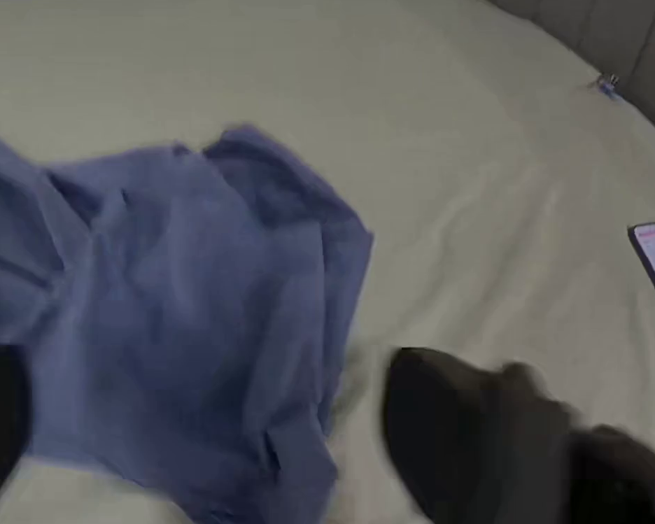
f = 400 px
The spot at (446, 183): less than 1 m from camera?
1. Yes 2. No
1
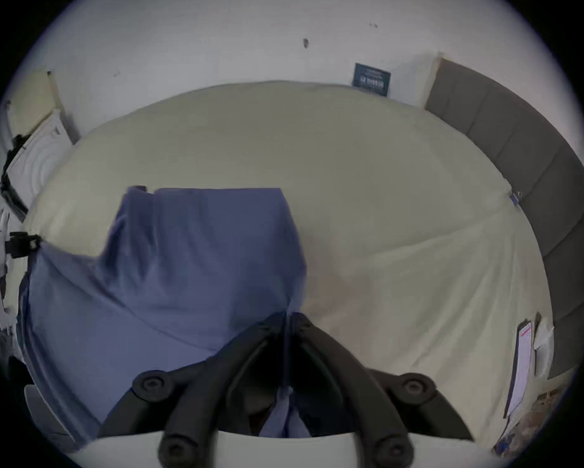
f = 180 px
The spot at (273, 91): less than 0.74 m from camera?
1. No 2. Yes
2
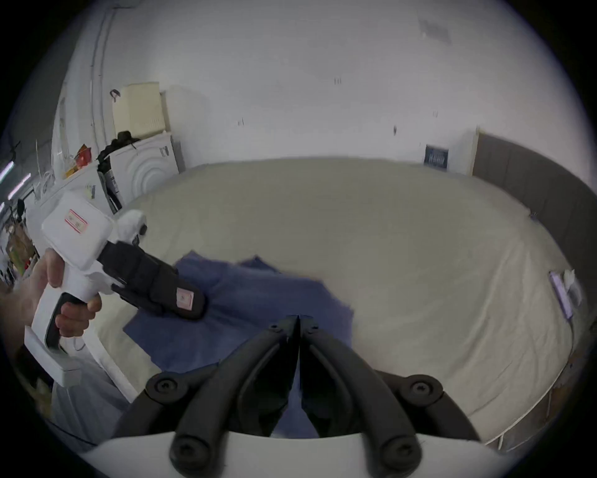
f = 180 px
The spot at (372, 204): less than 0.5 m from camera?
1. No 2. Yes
2
